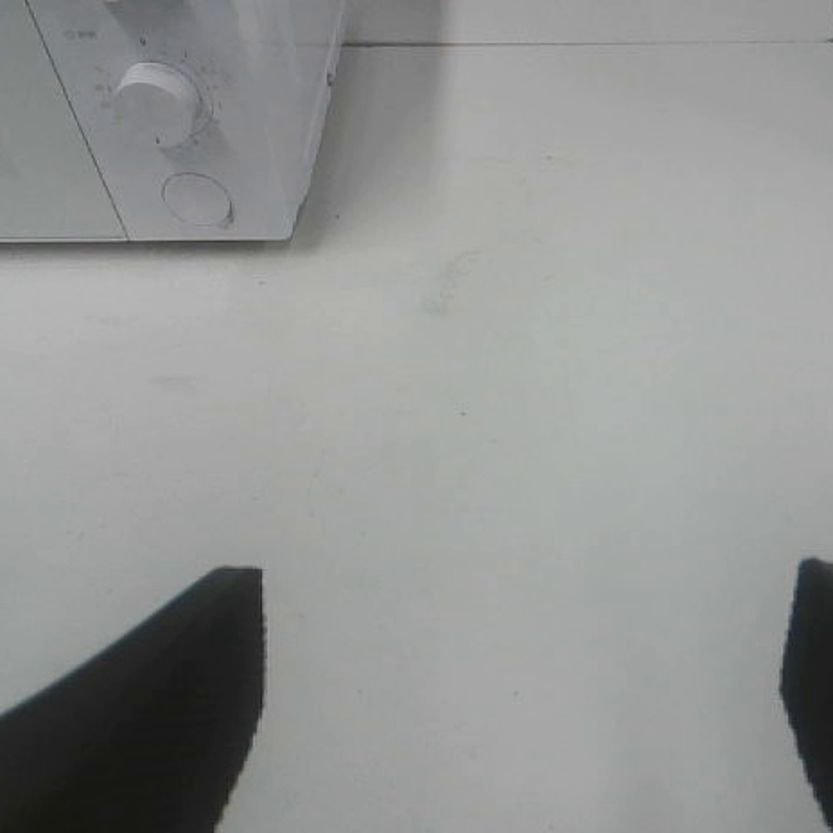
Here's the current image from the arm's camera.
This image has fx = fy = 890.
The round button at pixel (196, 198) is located 437 millimeters from the end effector's fingertips.
